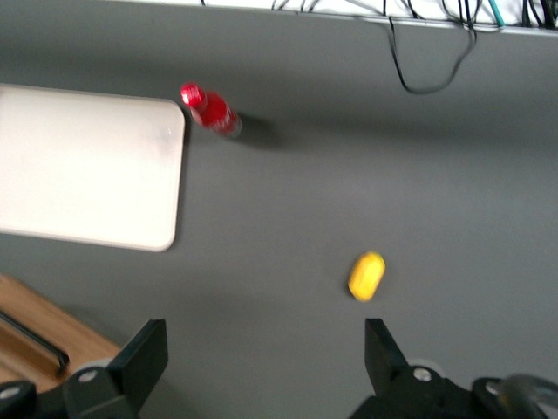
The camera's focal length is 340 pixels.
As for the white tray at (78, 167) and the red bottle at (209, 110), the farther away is the white tray.
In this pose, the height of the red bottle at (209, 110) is 17.6 cm.
